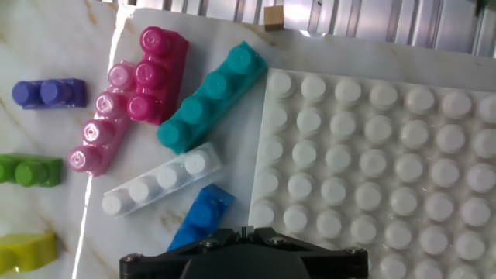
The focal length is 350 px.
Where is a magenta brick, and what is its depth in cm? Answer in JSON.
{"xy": [152, 105], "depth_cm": 33.0}
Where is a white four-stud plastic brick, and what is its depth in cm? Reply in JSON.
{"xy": [195, 163], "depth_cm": 34.3}
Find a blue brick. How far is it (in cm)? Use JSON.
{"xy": [229, 81], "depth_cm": 32.1}
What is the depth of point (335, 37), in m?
0.36
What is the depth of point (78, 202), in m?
0.40
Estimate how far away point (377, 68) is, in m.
0.36
